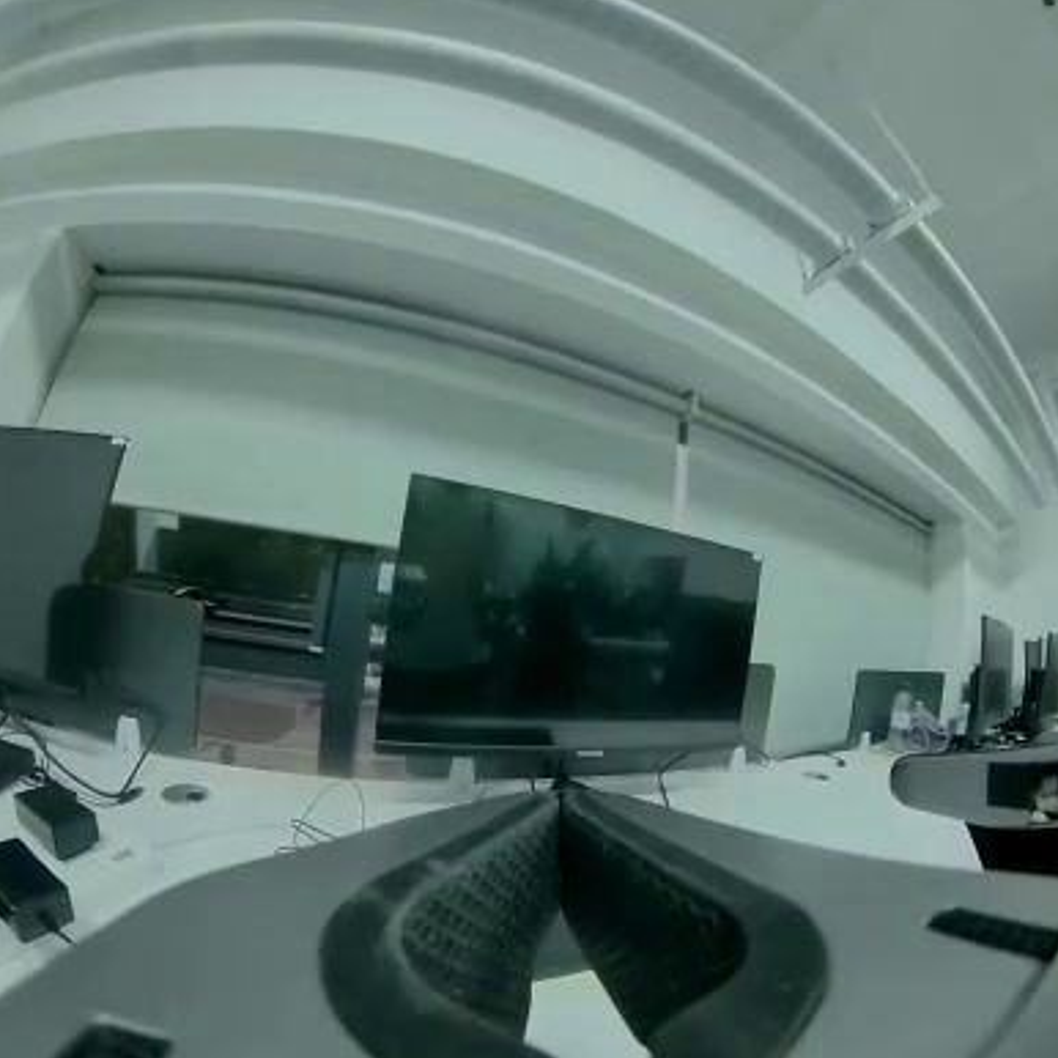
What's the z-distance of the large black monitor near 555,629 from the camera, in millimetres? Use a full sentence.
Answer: The camera is separated from the large black monitor near 555,629 by 583 mm.
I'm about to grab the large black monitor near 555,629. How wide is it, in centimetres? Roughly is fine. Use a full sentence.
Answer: Width-wise, the large black monitor near 555,629 comes in at 36 cm.
